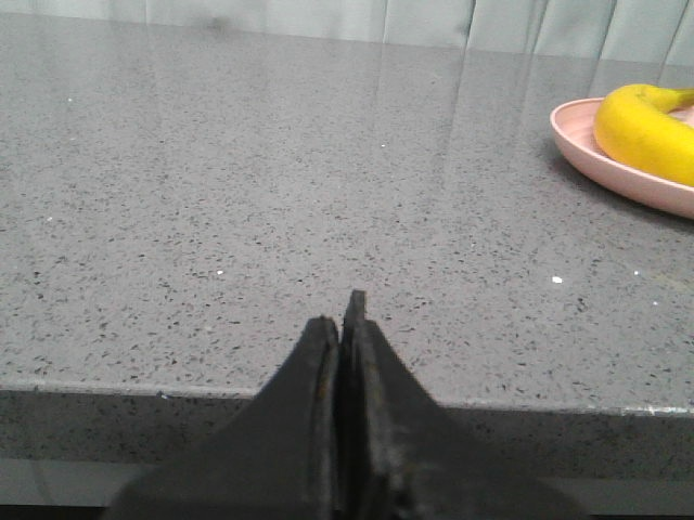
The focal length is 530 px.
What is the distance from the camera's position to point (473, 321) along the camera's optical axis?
22.4 cm

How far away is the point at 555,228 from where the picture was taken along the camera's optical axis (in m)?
0.303

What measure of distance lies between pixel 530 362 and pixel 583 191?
0.186 metres

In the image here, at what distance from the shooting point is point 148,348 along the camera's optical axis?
197 millimetres

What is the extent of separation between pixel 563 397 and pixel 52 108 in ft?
1.328

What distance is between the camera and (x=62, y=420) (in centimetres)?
18.2

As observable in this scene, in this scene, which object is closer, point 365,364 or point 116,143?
point 365,364

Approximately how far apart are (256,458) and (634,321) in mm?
218

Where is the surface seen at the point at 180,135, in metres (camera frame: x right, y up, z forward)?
(-0.120, 0.072, 0.384)

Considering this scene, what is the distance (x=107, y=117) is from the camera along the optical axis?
403mm

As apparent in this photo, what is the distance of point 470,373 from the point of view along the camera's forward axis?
19.8 cm

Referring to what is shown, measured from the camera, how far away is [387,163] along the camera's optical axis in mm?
369

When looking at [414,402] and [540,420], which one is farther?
[540,420]

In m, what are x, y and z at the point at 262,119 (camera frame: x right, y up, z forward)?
(-0.068, 0.093, 0.427)

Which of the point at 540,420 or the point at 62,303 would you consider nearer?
the point at 540,420

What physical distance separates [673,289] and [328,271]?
0.166 metres

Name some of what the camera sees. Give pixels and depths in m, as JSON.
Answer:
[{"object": "plate", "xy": [607, 174], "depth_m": 0.326}]

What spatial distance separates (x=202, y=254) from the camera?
0.254m
